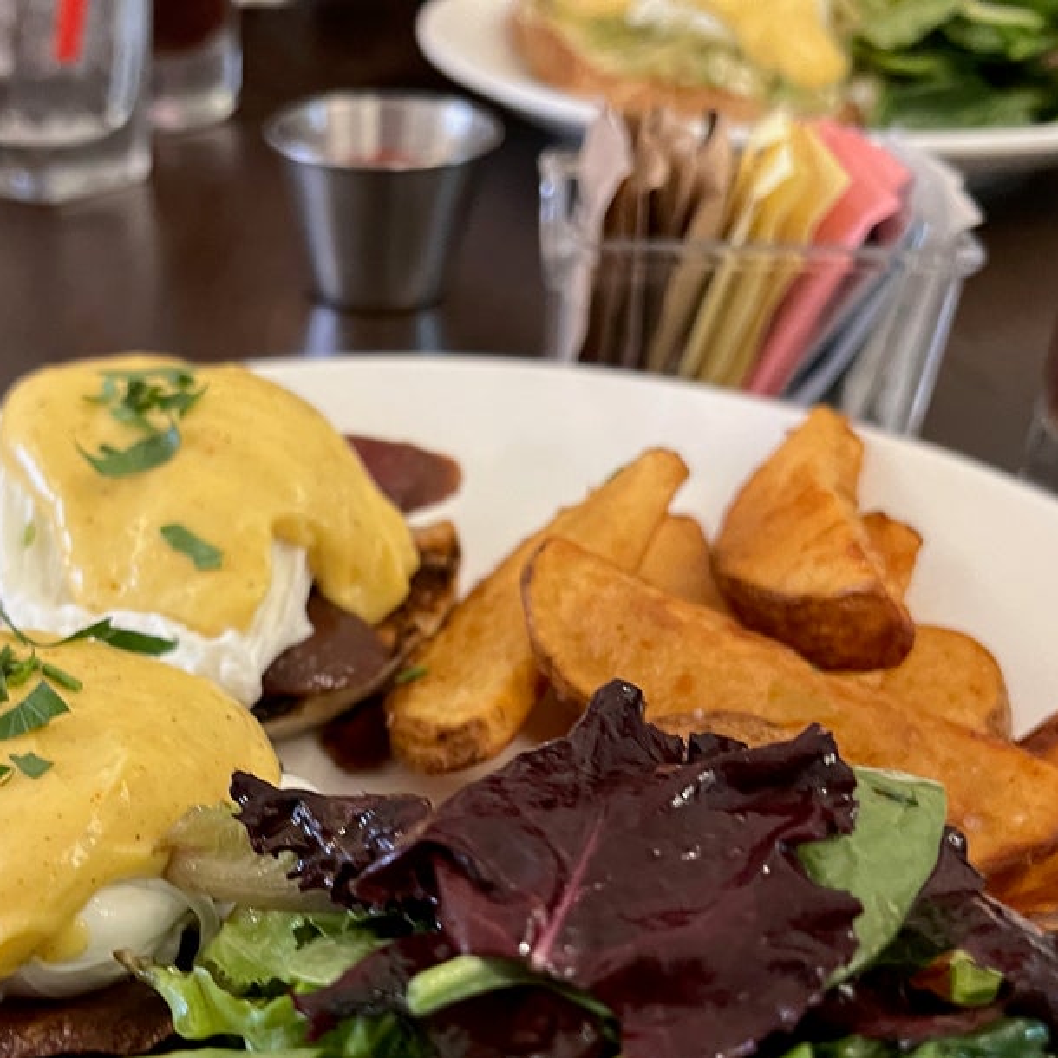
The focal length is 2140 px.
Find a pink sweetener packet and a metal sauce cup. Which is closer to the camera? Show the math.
Pink sweetener packet: at (833, 229), depth ~ 42.5 cm
Metal sauce cup: at (380, 189), depth ~ 49.5 cm
Compare the depths: 42.5 < 49.5
Closer to the camera: pink sweetener packet
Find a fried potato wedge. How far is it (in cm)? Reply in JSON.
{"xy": [786, 694], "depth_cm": 32.7}
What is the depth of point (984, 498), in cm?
38.5
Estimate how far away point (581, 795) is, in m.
0.267
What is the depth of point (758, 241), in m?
0.428
